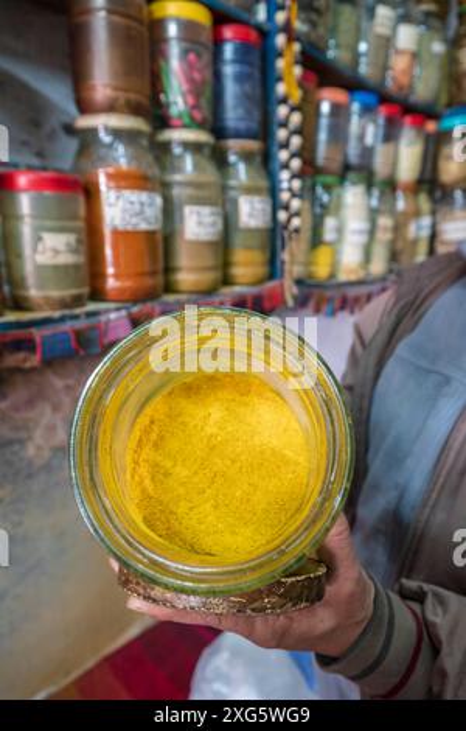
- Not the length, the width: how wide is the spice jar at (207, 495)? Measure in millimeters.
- 105 millimeters
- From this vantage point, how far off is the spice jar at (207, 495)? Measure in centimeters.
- 25.4 centimeters
